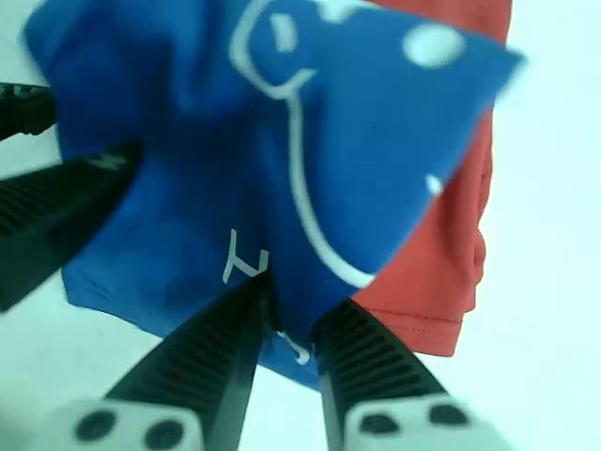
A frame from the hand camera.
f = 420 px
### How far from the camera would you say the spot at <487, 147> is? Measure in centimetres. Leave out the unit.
20.7

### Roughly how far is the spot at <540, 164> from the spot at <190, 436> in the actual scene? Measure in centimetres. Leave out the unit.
21.2

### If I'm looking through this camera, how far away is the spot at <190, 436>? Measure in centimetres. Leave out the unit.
7.1

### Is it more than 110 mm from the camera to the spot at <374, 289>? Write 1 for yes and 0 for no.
1

